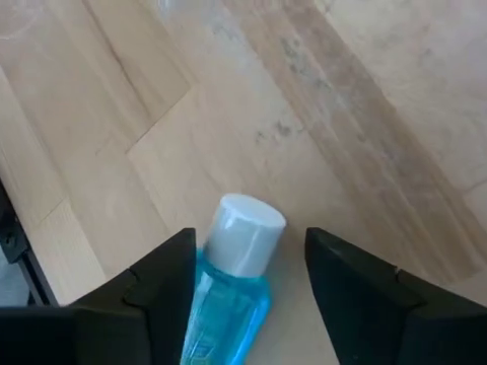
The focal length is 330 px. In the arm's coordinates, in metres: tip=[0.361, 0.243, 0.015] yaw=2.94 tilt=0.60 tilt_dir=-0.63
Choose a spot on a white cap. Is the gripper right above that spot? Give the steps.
White cap: pixel (250, 223)
Going straight down, the gripper lands at: (250, 239)
Offset right in the image ~ 0.003 m
Offset up in the image ~ 0.007 m
Image right, in the arm's axes = (cos(yaw), sin(yaw)) = (cos(2.94), sin(2.94)) = (-0.980, 0.200)
Image up, in the arm's axes = (-sin(yaw), cos(yaw)) = (-0.200, -0.980)
Move = offset right * image right + offset up * image up = 0.003 * (-0.980, 0.200) + 0.007 * (-0.200, -0.980) = (-0.004, -0.006) m
Goal = tip + move = (0.361, 0.243) + (-0.004, -0.006) = (0.357, 0.237) m
Distance to move = sqrt((-0.004)**2 + (-0.006)**2) = 0.007 m
Lined up (within 0.02 m)? 0.007 < 0.02, so yes
